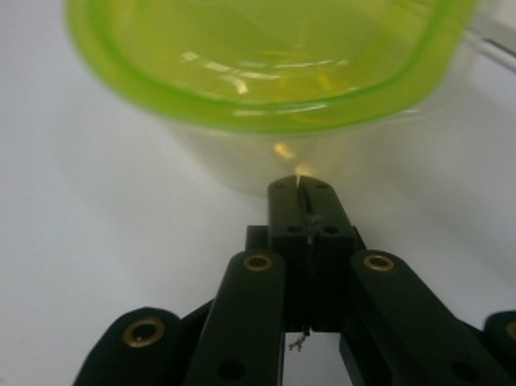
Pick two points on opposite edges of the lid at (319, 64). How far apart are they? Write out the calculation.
Physical size ~ 16.3 cm
Endpoints: (91, 64), (447, 64)
Size in the image = 447 - 91 = 356 px
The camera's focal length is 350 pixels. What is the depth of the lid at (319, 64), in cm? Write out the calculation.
Depth = focal length * physical size / size in the image = 350 * 16.3 / 356 = 16.0 cm
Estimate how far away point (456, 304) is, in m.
0.11
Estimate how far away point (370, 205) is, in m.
0.13
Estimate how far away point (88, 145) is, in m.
0.15
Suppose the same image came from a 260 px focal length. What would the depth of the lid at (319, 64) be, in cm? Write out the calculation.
Depth = focal length * physical size / size in the image = 260 * 16.3 / 356 = 11.9 cm
